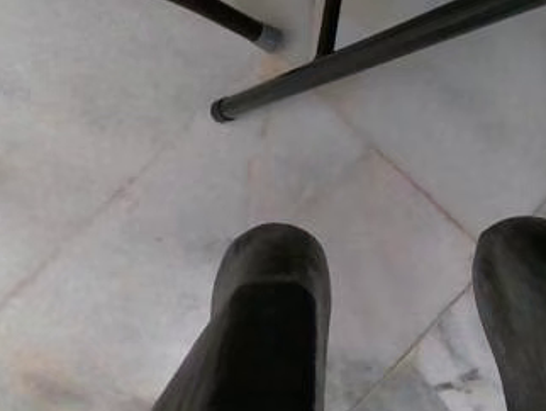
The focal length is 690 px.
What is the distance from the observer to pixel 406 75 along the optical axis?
2.248ft

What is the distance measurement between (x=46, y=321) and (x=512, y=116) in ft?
1.64

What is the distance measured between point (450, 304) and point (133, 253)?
12.29 inches

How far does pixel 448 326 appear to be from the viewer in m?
0.65

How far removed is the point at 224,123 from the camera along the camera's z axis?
68.5cm

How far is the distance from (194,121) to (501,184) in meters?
0.31

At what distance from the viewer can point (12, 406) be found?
2.149 ft

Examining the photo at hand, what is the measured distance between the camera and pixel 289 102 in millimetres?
685

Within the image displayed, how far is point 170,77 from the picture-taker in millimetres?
691

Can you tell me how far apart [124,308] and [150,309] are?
2.5 centimetres

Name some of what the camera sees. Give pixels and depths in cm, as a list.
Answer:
- floor (14,165): 68.6 cm

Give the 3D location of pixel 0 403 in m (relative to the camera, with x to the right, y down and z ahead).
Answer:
(-0.259, 0.189, 0.656)

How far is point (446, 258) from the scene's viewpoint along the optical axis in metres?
0.66

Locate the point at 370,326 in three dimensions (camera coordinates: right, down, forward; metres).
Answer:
(0.095, 0.118, 0.656)

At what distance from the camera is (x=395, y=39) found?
440mm
